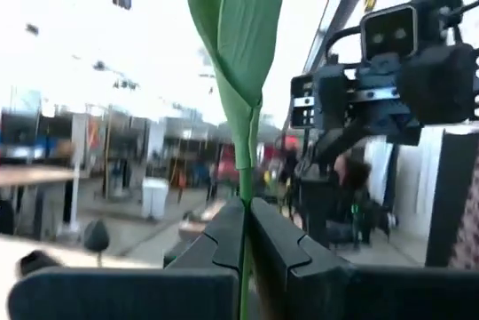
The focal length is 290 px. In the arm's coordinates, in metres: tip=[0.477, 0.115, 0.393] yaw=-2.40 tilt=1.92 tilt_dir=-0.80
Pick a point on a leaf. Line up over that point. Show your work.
Leaf: at (237, 53)
Spot straight below the gripper: below the picture
Error right in the picture: about -0.009 m
Error up in the picture: about -0.017 m (measured in the arm's xy plane; from this camera angle, the point appears above the landing spot)
Picture right, in the arm's axes = (cos(yaw), sin(yaw)) = (cos(-2.40), sin(-2.40)) = (-0.737, -0.675)
Picture up, in the arm's axes = (-sin(yaw), cos(yaw)) = (0.675, -0.737)
Move = error right * picture right + error up * picture up = -0.009 * (-0.737, -0.675) + (-0.017) * (0.675, -0.737) = (-0.005, 0.019) m
New position = tip + move = (0.477, 0.115) + (-0.005, 0.019) = (0.472, 0.134) m
Distance to move = sqrt((-0.005)^2 + 0.019^2) = 0.01965 m
Already lined up (within 0.02 m)? 0.01965 < 0.02, so yes
